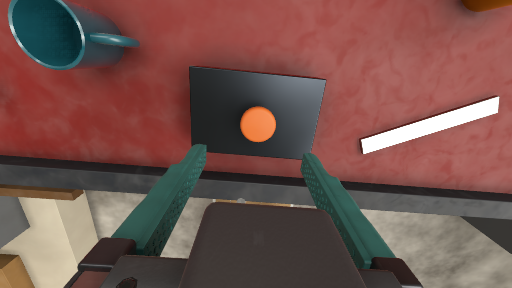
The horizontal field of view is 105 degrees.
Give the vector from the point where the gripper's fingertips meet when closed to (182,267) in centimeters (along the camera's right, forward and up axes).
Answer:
(-1.9, -11.4, -2.3)

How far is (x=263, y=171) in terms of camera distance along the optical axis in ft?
1.201

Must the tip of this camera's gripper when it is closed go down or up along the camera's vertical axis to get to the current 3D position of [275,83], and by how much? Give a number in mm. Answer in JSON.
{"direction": "up", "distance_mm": 91}

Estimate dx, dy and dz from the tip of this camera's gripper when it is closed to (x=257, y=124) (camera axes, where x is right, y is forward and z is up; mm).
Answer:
(3, 71, 35)

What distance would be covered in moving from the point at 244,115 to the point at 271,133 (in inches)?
1.57

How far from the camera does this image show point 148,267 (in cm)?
5.4

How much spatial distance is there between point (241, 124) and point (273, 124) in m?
0.039

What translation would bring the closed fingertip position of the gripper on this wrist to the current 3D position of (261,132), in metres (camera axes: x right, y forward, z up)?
(0.008, 0.075, 0.026)

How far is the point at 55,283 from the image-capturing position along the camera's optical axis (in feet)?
4.614

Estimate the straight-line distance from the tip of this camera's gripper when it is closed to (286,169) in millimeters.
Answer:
208

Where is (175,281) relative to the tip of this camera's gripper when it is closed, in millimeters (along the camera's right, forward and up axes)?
(-20, -117, -24)

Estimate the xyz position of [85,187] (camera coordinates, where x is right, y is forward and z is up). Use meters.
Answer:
(-0.293, 0.340, -0.075)

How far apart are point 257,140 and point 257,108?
1.57 inches

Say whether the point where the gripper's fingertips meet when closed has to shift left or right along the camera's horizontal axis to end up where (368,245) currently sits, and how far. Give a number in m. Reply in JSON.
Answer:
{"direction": "right", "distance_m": 0.047}

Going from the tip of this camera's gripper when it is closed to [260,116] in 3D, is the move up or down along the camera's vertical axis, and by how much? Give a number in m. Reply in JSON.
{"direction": "up", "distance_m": 0.044}

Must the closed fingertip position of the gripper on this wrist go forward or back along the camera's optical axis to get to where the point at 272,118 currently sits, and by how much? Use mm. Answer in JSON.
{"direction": "forward", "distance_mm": 69}

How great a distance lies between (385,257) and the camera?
0.075 metres

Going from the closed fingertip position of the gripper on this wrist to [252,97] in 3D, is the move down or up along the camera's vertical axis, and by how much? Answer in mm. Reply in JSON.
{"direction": "up", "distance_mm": 74}

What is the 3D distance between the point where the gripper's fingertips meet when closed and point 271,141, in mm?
125

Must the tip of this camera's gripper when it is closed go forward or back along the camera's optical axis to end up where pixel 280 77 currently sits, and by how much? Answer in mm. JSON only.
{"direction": "forward", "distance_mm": 89}
